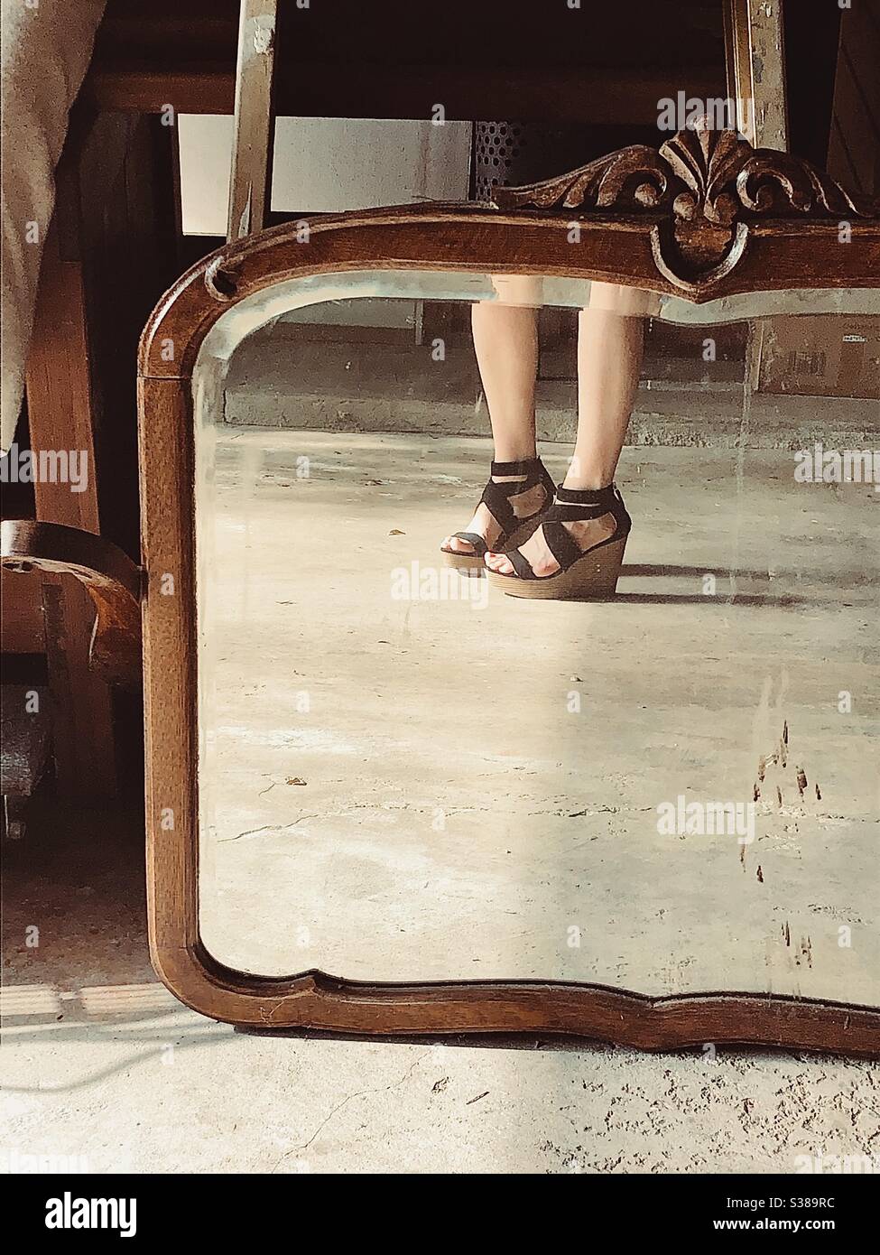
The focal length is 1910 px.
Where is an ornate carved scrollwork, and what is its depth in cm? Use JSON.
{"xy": [693, 195], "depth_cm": 147.0}
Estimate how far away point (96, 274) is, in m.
1.81
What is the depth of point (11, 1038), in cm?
164.8
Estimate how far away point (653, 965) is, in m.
1.65
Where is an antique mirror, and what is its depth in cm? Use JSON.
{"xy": [485, 708], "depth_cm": 160.8}
